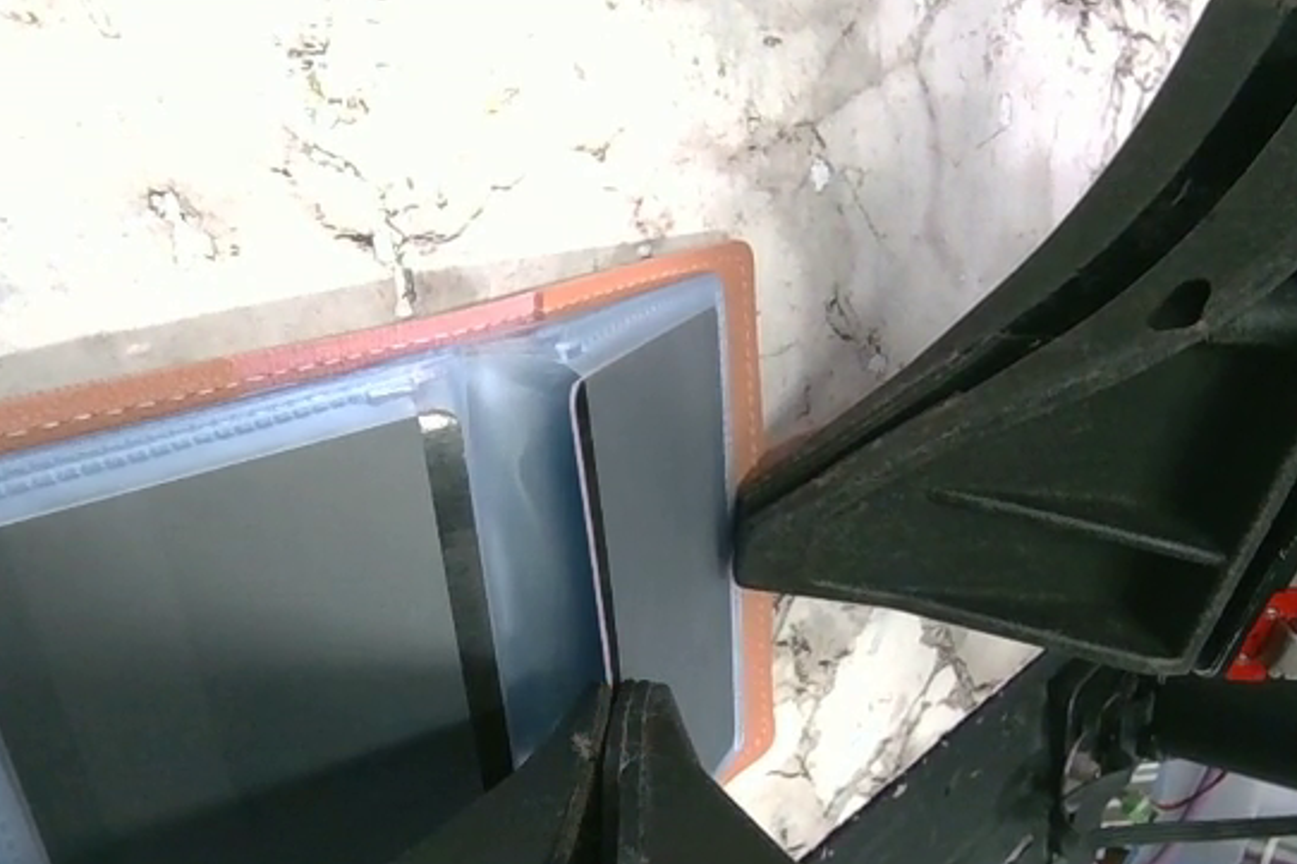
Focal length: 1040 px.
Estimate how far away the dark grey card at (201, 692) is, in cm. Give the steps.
Real span ≈ 6.1 cm
Edges: (6, 744), (481, 619)
Span in the image = √((481 − 6)² + (744 − 619)²) = 491 px
Distance from the camera = focal length × real span ÷ span in the image = 1040 × 6.1 ÷ 491 = 12.9 cm
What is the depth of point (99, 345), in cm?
10.9
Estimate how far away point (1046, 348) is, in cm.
16.0
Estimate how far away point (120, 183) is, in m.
0.11
